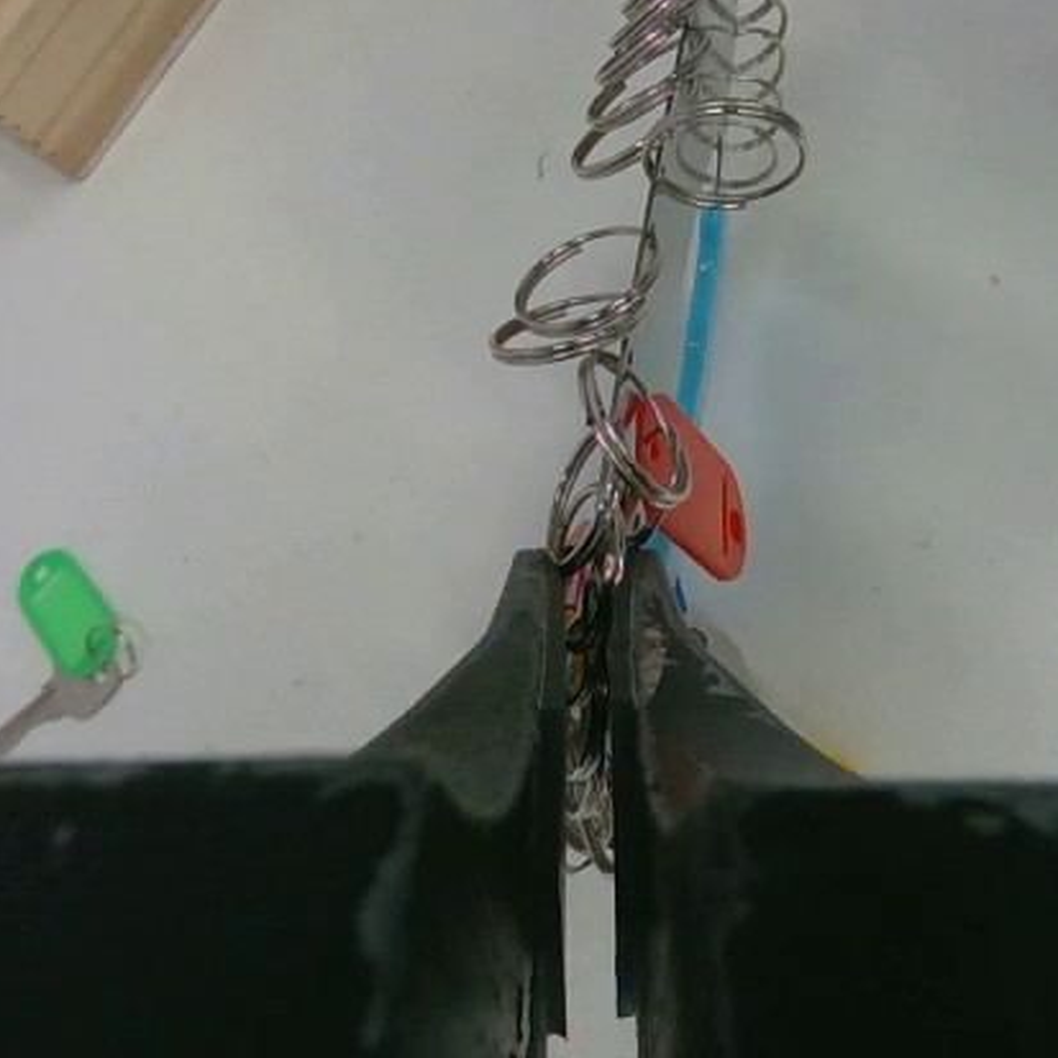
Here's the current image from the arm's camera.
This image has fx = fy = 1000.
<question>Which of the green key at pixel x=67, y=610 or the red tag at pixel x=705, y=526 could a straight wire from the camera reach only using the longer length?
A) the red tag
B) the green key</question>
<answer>B)</answer>
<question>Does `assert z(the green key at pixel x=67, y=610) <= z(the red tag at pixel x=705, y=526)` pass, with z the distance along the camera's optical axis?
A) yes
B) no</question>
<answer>B)</answer>
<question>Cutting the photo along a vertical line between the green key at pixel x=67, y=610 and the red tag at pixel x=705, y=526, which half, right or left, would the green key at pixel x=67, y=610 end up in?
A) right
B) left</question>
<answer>B)</answer>
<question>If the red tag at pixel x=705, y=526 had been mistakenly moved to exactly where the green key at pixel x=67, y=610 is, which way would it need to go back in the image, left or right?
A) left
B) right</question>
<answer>B)</answer>
